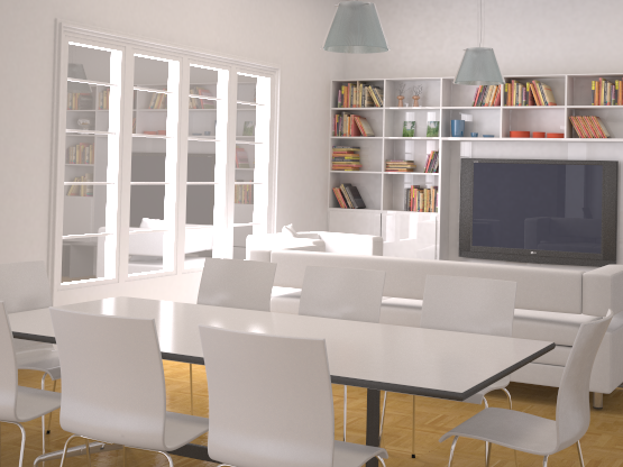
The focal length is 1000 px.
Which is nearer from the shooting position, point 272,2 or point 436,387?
point 436,387

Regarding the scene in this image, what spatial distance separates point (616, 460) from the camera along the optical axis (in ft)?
17.2

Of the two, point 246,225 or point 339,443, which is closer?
point 339,443

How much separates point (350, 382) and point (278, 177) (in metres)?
6.88

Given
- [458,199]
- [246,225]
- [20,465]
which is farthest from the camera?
[458,199]

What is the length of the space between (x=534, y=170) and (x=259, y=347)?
7707mm

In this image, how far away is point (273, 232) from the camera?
33.7ft

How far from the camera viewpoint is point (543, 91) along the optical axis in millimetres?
10184

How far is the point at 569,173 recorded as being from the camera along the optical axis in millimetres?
10277

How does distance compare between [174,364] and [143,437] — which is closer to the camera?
[143,437]

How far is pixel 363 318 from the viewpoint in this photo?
5268 mm

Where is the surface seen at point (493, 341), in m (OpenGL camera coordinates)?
(0.79, -0.47, -4.41)

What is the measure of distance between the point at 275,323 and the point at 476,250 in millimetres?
6356

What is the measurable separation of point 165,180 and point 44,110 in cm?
167

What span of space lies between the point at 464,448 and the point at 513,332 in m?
1.31

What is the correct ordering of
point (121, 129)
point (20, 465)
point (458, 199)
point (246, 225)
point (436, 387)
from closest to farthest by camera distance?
point (436, 387), point (20, 465), point (121, 129), point (246, 225), point (458, 199)

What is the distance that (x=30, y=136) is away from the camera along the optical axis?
23.4 feet

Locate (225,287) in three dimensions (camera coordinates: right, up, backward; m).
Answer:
(-0.49, -0.31, -5.70)

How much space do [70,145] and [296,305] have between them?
84.3 inches

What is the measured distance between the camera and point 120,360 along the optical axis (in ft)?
11.7

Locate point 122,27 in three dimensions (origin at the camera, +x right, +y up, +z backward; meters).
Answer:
(-1.54, 1.67, -7.96)

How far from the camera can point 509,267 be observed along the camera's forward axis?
6497 millimetres

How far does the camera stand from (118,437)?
3601mm
